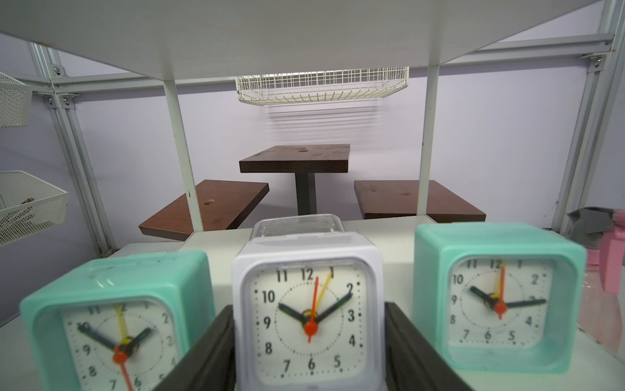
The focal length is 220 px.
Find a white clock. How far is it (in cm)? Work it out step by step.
Pixel: (296, 306)
Endpoints: (234, 305), (383, 302)
Size in pixels = √((383 - 234)² + (305 - 302)²) = 149 px
Real size ≈ 5.1 cm
Depth = focal length × real size / size in pixels = 220 × 5.1 / 149 = 7.5 cm
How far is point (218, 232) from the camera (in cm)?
26.8
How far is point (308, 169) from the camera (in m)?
0.29
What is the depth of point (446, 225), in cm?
11.9
